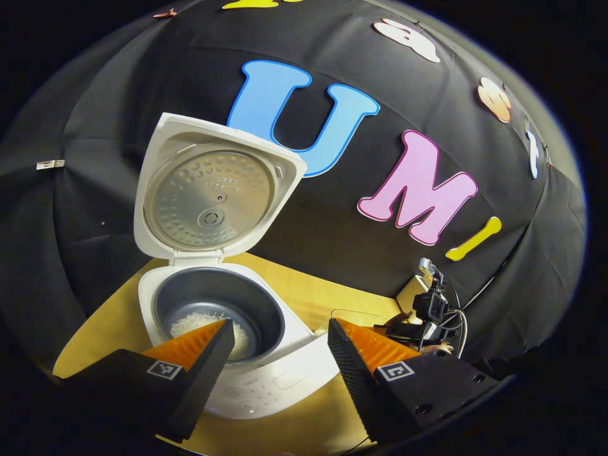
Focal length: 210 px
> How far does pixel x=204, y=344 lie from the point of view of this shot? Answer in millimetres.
about 92 millimetres
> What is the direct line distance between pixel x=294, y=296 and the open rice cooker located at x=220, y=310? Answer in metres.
about 0.288 metres
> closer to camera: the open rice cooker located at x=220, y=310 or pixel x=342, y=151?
the open rice cooker located at x=220, y=310
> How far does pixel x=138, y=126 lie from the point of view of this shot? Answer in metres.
about 0.357 metres
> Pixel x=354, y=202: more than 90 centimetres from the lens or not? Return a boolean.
false
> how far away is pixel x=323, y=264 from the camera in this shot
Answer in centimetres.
about 68.1 centimetres
